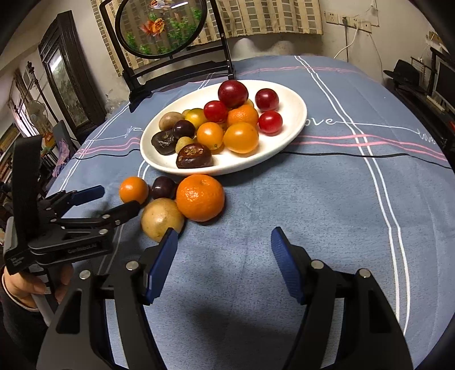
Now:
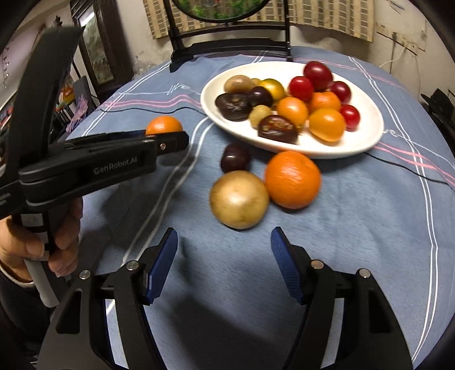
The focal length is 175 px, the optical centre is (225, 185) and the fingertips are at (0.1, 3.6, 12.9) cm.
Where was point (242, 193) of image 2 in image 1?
[156, 215]
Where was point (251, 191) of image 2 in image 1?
[163, 213]
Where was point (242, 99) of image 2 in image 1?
[170, 135]
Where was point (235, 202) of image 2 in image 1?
[152, 223]
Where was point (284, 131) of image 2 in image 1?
[195, 157]
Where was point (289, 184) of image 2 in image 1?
[186, 202]
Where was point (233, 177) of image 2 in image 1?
[152, 205]
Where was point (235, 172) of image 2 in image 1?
[154, 201]
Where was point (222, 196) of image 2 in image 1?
[145, 220]
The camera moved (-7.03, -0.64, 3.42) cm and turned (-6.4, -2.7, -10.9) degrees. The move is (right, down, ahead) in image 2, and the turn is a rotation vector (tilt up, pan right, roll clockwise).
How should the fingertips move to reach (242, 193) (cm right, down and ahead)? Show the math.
Match in image 1: (156, 215)
Lens distortion: small
With the camera's turn undone = (156, 215) rotated by (6.4, 2.7, 10.9) degrees = (163, 183)
Parallax in x = 163 - 242 = -79 px
Pixels from centre = 163 - 225 = -62 px
Depth = (focal length × move right - pixels from centre × move ahead) / parallax = (175 × (-7.03) - (-62) × 3.42) / (-79) = (-1230.25 - (-212.04)) / (-79) = -1018.21 / (-79) = 12.9 cm
Right of the camera = (x - centre x) × depth / focal length = (242 - 225) × 12.9 / 175 = 1.3 cm
Down from the camera = (y - centre y) × depth / focal length = (193 - 185) × 12.9 / 175 = 0.6 cm
From the fingertips = (right, down, depth) - fingertips = (1.3, 0.6, 12.9) - (0.1, 3.6, 12.9) = (1.2, -3.0, 0.0) cm
Between the fingers? no
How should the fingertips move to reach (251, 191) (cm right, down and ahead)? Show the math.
Match in image 1: (163, 213)
Lens distortion: small
With the camera's turn undone = (163, 213) rotated by (6.4, 2.7, 10.9) degrees = (170, 182)
Parallax in x = 170 - 251 = -81 px
Pixels from centre = 170 - 225 = -55 px
Depth = (focal length × move right - pixels from centre × move ahead) / parallax = (175 × (-7.03) - (-55) × 3.42) / (-81) = (-1230.25 - (-188.1)) / (-81) = -1042.15 / (-81) = 12.9 cm
Right of the camera = (x - centre x) × depth / focal length = (251 - 225) × 12.9 / 175 = 1.9 cm
Down from the camera = (y - centre y) × depth / focal length = (191 - 185) × 12.9 / 175 = 0.4 cm
From the fingertips = (right, down, depth) - fingertips = (1.9, 0.4, 12.9) - (0.1, 3.6, 12.9) = (1.8, -3.2, 0.0) cm
Between the fingers? no
